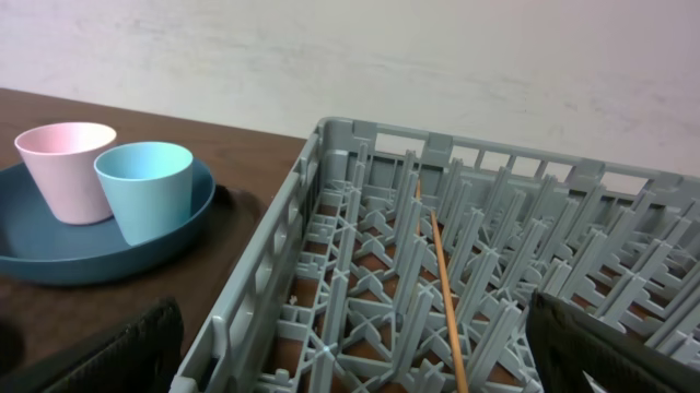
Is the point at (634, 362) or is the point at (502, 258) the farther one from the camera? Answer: The point at (502, 258)
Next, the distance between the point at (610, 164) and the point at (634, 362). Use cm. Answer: 45.6 centimetres
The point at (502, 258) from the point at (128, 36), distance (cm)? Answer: 64.4 centimetres
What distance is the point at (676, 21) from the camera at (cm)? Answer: 47.1 centimetres
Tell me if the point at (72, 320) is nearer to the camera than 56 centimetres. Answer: Yes
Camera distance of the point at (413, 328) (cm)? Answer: 22.5 centimetres
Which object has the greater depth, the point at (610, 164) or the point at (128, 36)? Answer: The point at (128, 36)
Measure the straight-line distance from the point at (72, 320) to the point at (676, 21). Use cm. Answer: 75.2 centimetres
